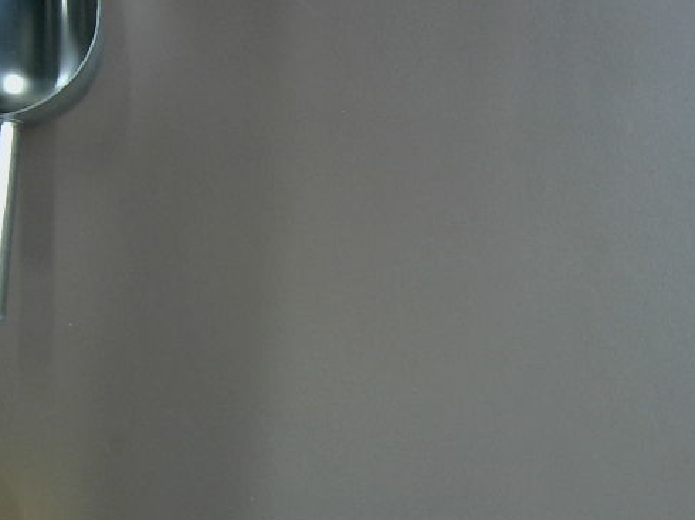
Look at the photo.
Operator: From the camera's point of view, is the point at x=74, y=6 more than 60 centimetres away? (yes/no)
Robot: no
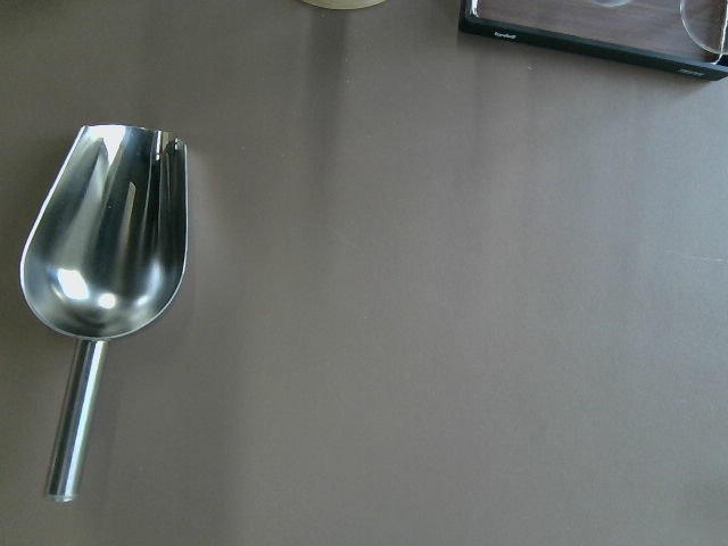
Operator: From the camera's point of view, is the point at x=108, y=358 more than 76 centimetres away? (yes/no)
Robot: no
